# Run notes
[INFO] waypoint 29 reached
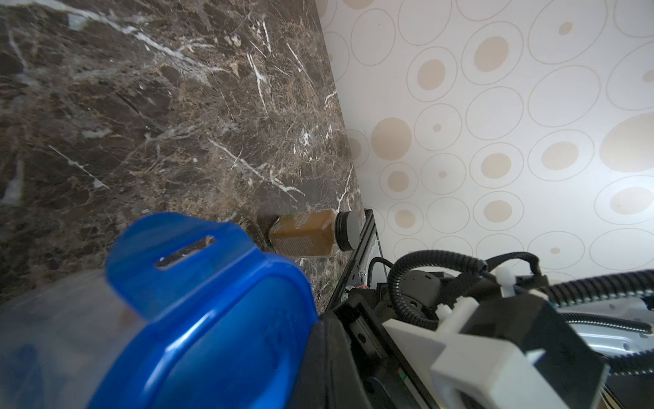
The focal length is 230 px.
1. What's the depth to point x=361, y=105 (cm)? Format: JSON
{"value_cm": 60.0}
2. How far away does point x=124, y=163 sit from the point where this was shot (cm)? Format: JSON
{"value_cm": 16.6}
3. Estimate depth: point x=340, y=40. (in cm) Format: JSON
{"value_cm": 56.0}
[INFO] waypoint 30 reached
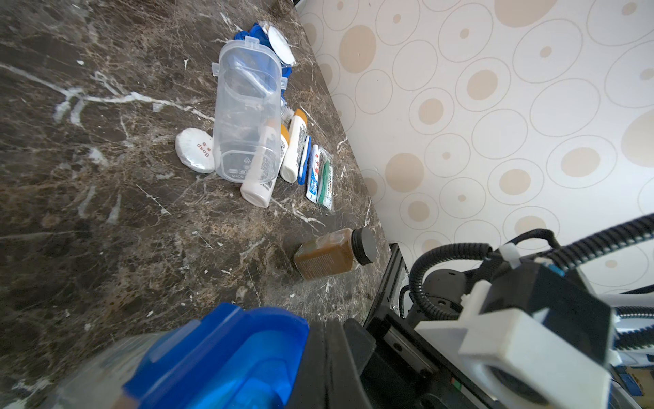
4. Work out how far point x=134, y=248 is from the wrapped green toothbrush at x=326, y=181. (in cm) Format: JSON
{"value_cm": 30.0}
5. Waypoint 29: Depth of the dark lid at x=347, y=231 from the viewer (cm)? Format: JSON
{"value_cm": 24.6}
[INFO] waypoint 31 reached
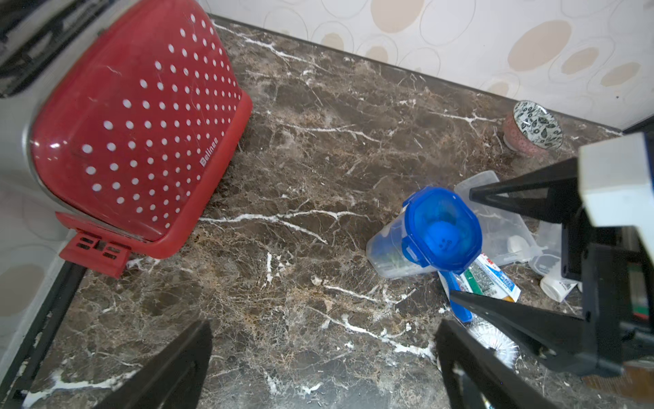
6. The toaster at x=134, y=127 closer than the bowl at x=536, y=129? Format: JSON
{"value": true}
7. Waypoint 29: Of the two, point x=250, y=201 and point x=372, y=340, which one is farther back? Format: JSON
{"value": "point x=250, y=201"}
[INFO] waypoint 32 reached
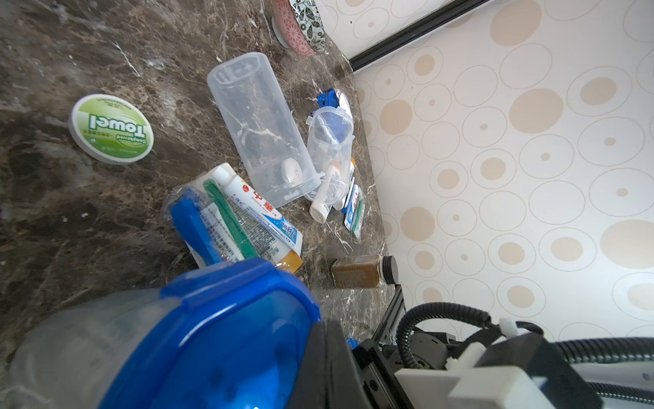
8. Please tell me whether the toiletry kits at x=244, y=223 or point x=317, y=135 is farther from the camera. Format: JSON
{"value": "point x=317, y=135"}
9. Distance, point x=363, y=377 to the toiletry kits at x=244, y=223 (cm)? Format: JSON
{"value_cm": 14.3}
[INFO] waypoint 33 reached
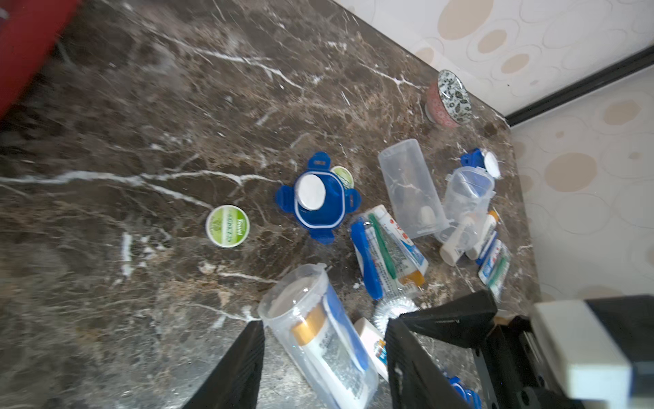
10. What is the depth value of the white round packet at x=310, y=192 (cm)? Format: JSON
{"value_cm": 31.0}
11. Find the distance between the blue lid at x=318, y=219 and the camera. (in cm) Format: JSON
{"value_cm": 32.1}
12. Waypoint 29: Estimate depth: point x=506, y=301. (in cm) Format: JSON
{"value_cm": 9.3}
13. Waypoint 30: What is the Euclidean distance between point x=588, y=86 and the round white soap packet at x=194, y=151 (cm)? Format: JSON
{"value_cm": 71.6}
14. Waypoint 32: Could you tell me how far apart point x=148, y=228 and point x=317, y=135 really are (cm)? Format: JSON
{"value_cm": 27.0}
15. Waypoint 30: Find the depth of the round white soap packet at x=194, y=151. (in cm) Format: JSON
{"value_cm": 23.4}
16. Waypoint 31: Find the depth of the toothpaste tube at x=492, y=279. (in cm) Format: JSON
{"value_cm": 32.8}
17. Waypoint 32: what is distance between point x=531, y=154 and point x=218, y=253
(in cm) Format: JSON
{"value_cm": 77.8}
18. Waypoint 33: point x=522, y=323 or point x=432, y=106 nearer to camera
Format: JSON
{"value": "point x=522, y=323"}
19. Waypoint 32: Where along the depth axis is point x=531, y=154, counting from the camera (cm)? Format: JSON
{"value_cm": 60.5}
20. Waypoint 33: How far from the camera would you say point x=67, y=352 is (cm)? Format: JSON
{"value_cm": 18.9}
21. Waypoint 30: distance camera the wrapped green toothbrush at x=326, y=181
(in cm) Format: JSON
{"value_cm": 42.7}
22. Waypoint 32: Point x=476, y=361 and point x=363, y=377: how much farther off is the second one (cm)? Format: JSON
{"value_cm": 3.8}
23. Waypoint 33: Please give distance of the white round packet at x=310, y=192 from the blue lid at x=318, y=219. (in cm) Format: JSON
{"value_cm": 3.8}
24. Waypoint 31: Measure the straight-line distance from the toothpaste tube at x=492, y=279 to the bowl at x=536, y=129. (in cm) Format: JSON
{"value_cm": 39.5}
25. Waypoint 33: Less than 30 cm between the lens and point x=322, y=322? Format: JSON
{"value": true}
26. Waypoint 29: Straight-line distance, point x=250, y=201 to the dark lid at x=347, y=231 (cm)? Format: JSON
{"value_cm": 11.9}
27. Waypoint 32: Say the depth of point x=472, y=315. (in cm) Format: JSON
{"value_cm": 14.7}
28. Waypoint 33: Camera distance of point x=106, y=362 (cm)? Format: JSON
{"value_cm": 19.9}
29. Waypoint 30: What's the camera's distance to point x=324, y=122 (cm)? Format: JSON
{"value_cm": 53.3}
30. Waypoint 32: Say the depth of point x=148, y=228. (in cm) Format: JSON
{"value_cm": 18.0}
